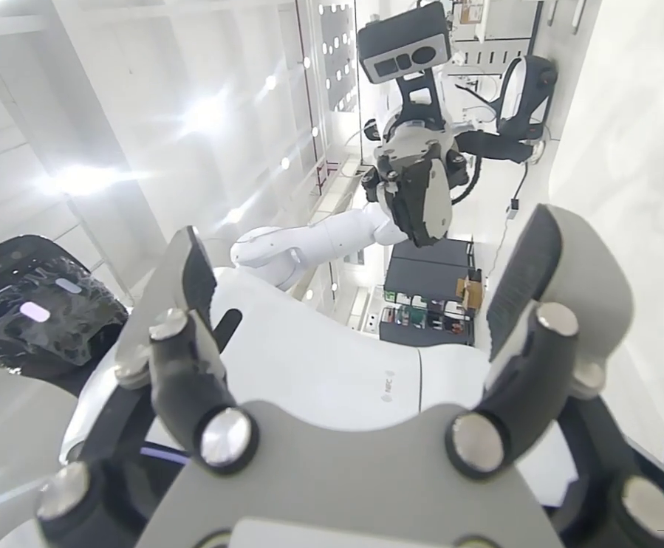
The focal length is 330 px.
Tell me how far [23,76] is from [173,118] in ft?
5.15

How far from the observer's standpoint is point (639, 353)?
0.34 meters

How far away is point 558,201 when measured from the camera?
0.54 meters

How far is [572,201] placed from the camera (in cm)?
48.6

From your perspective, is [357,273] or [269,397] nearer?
[269,397]

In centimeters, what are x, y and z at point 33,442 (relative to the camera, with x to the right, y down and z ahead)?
(-299.5, 160.5, 400.2)

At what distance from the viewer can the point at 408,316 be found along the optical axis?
563.9 centimetres

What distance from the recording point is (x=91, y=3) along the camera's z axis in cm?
354.5

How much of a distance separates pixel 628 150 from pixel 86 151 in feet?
17.39

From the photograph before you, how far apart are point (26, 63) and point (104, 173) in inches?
53.12

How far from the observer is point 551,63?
7.409ft

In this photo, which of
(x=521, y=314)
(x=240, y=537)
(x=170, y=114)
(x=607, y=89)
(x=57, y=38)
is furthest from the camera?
(x=170, y=114)

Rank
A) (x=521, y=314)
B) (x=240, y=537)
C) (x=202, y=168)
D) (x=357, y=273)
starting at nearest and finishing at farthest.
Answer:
(x=240, y=537)
(x=521, y=314)
(x=202, y=168)
(x=357, y=273)

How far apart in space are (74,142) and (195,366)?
5283 mm

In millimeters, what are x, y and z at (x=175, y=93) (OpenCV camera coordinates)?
(-2299, -2670, 4541)

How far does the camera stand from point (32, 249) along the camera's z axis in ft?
1.78

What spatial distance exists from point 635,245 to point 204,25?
615.0cm

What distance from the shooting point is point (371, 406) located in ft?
1.42

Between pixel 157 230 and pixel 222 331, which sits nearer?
pixel 222 331

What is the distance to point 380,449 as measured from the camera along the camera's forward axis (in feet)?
0.21

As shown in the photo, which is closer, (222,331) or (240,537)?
(240,537)

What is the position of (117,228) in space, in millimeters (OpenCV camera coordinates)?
(-2836, -662, 4547)

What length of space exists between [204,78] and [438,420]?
19.685 ft
